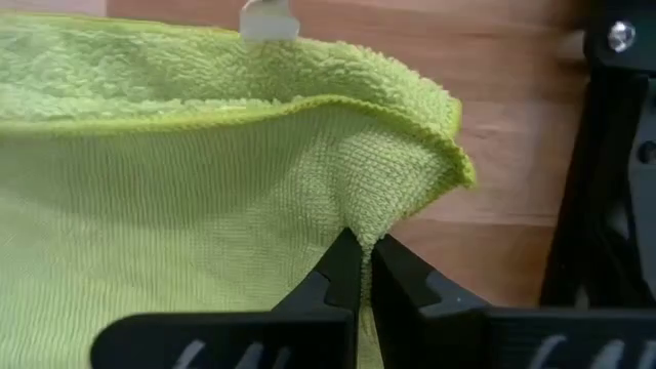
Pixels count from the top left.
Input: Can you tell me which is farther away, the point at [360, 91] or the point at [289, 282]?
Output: the point at [289, 282]
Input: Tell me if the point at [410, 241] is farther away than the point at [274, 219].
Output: yes
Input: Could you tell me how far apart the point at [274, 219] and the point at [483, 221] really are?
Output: 0.099 m
